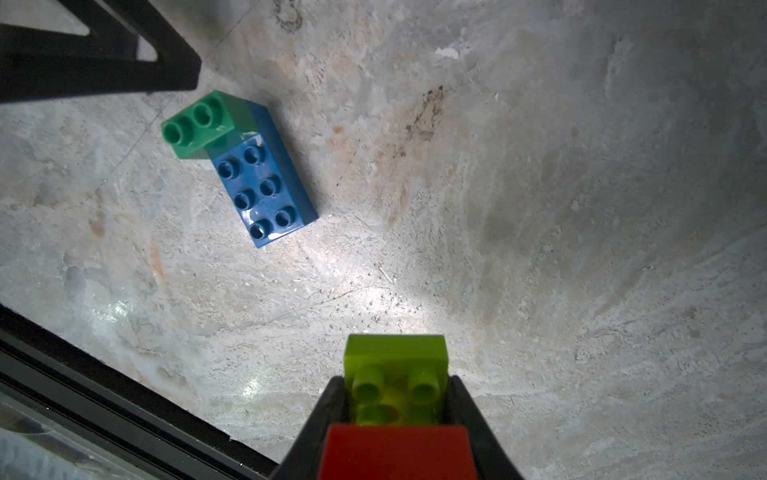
Judging by eye, the lime green lego brick located at [211, 125] is 11 cm from the camera.
Centering the claw on the lime green lego brick located at [211, 125] means moving it 7 cm left and 8 cm up.
My fingers reach the blue brick located at [254, 167] once I move 7 cm left, 6 cm up and 7 cm forward.
